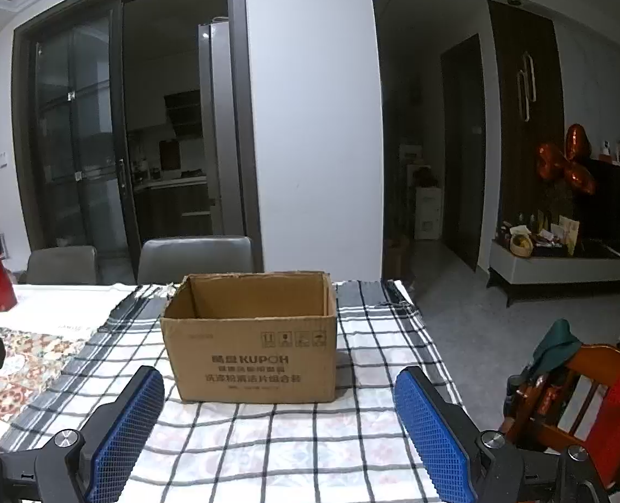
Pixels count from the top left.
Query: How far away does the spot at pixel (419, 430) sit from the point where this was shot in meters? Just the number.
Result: 0.10
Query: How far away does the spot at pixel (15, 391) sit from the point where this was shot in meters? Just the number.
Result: 0.41
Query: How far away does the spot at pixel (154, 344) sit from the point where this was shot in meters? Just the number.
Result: 0.60
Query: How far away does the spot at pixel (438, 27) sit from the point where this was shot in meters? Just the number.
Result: 2.78
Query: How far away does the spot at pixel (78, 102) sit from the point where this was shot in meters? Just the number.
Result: 1.49
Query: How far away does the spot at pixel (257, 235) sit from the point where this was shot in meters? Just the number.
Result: 1.64
